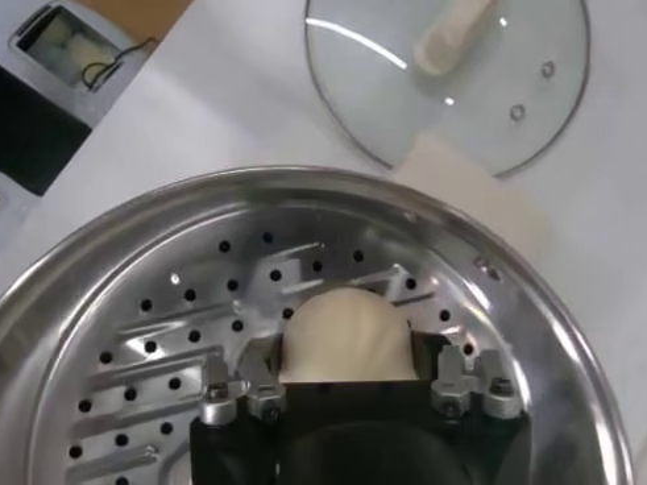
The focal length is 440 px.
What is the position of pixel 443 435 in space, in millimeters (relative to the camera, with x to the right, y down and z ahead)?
(38, 62, 137)

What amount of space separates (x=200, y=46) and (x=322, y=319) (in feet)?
0.98

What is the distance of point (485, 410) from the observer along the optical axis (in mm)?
149

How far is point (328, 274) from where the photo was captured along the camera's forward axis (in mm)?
265

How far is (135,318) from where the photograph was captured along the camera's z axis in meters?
0.26

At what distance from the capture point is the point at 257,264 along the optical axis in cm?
26.4

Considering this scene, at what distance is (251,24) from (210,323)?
289 mm

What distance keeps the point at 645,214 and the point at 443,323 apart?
11.92 inches

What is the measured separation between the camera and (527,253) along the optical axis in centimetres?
40.8

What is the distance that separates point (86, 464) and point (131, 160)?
0.839ft

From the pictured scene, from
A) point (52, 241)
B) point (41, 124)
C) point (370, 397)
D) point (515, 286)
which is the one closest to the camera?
point (370, 397)

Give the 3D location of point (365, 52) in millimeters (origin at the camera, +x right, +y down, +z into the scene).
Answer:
(40, -177, 407)

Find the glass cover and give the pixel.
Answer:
(448, 74)

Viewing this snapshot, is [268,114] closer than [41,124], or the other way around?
[268,114]

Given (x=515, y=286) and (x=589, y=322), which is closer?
(x=515, y=286)

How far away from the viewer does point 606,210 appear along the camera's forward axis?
420 mm

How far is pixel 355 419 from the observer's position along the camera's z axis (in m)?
0.14

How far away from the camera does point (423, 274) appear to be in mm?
264
